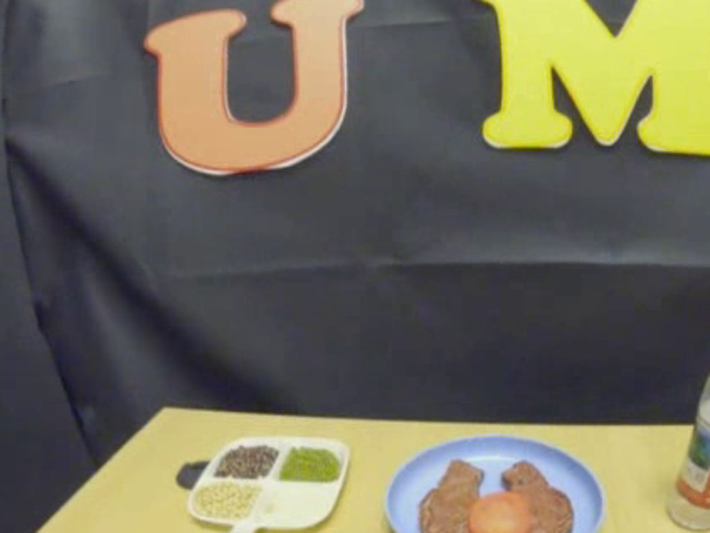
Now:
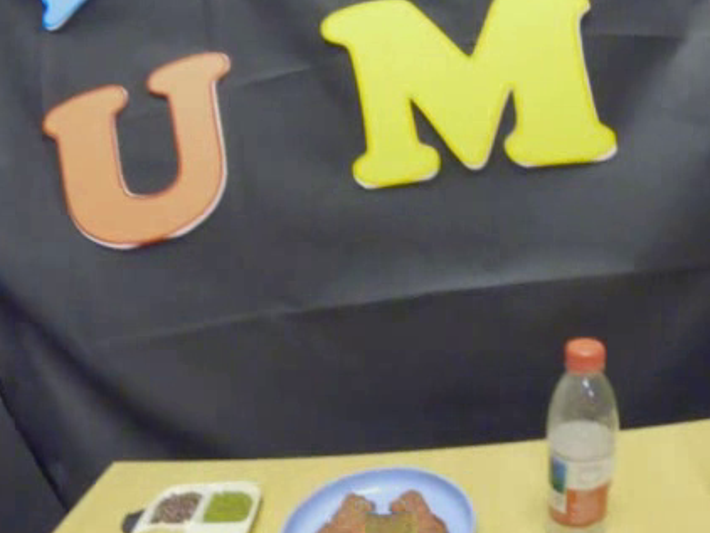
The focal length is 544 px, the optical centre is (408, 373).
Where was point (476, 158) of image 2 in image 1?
[609, 135]
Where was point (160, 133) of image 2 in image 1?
[277, 62]
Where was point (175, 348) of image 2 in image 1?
[257, 291]
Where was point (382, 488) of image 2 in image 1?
[491, 457]
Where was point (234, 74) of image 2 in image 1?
[367, 15]
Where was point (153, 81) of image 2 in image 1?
[278, 10]
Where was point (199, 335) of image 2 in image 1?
[287, 279]
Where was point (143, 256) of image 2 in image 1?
[236, 185]
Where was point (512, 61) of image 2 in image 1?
[654, 48]
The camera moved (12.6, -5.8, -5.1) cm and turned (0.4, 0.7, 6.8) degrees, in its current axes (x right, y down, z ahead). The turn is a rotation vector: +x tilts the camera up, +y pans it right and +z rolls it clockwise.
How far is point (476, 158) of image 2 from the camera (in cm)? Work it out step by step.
Same point in image 1: (609, 135)
Lens distortion: too large to triangulate
Depth ≈ 68.1 cm
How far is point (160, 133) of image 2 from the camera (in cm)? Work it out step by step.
Same point in image 1: (277, 62)
Lens distortion: too large to triangulate
Depth ≈ 66.9 cm
